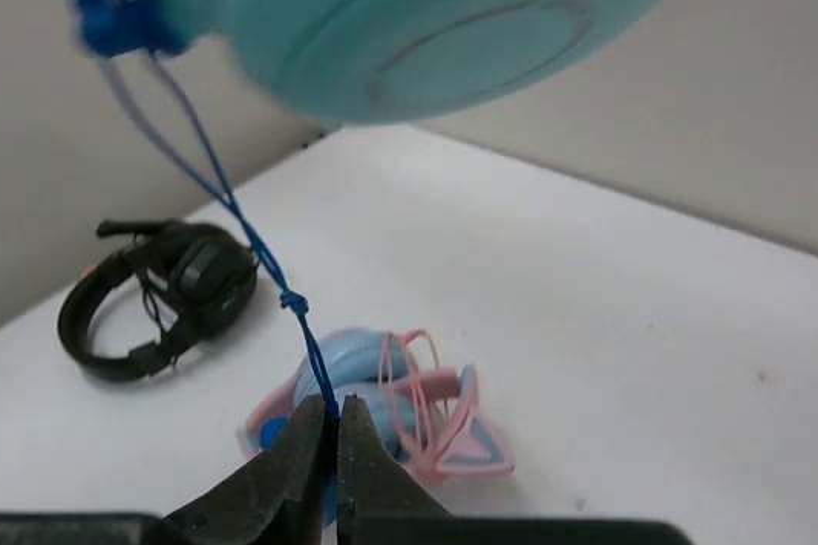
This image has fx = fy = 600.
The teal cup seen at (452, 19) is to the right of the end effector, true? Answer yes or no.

yes

